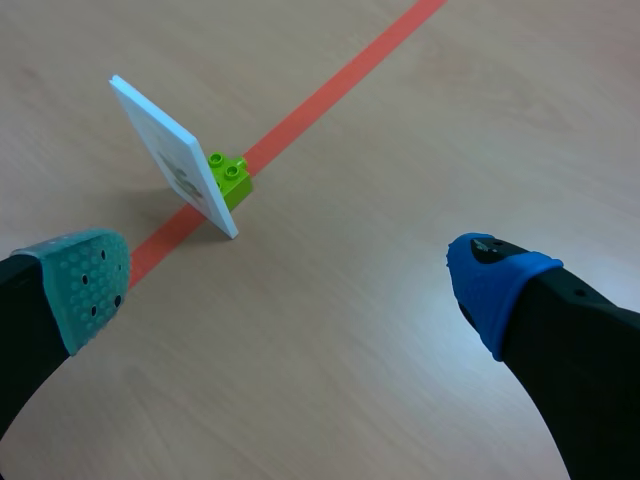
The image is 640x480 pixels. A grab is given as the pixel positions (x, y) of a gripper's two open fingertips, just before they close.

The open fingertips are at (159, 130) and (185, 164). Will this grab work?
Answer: No

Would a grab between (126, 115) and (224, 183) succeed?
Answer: Yes

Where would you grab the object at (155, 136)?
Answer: [[151, 164], [192, 129]]

